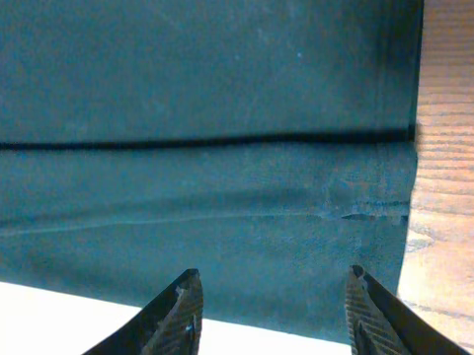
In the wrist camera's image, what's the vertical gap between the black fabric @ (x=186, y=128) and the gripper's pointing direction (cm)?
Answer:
Up 1.1 centimetres.
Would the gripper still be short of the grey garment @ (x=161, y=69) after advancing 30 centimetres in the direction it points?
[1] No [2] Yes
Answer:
1
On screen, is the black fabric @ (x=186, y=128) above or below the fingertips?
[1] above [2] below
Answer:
1
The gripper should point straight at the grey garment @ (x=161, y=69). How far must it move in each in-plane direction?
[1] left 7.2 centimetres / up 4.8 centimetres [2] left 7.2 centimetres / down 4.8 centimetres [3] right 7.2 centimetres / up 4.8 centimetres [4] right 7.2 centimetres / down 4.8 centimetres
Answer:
1
